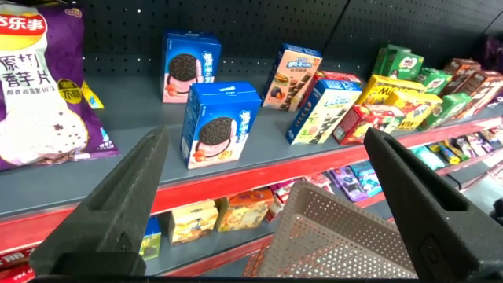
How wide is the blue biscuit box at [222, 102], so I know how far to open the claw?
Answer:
Roughly 10.8 cm.
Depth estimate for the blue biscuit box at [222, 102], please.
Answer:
Roughly 35.5 cm.
